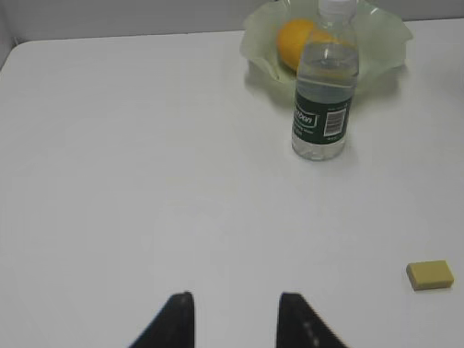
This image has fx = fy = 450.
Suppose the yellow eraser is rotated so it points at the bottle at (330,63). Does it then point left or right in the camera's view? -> left
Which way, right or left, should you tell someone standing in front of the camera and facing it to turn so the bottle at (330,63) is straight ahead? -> left
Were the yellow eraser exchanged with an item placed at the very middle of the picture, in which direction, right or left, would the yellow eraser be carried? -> left
